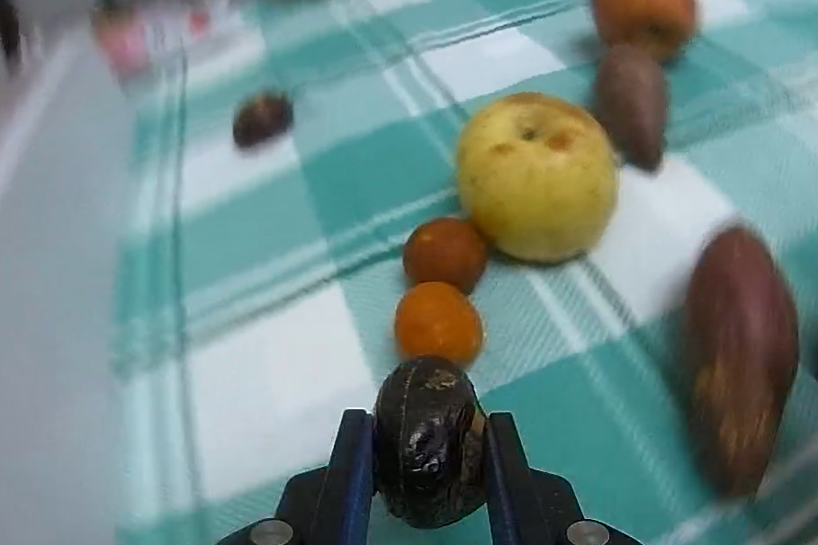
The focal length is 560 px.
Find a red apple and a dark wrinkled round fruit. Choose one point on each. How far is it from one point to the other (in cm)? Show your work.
Red apple: at (643, 5), depth: about 25.9 cm
Dark wrinkled round fruit: at (429, 453), depth: about 11.6 cm
Offset across the image: about 22.3 cm
Depth offset = 25.9 - 11.6 = 14.3 cm
Distance = sqrt(offset across the image^2 + depth offset^2) = sqrt(22.3^2 + 14.3^2) = 26.5 cm
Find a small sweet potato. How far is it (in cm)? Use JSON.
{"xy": [632, 100], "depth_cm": 23.6}
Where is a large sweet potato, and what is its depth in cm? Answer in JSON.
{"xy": [738, 356], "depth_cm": 14.2}
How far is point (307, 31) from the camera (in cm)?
42.9
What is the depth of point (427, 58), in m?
0.35
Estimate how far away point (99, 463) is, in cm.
18.6
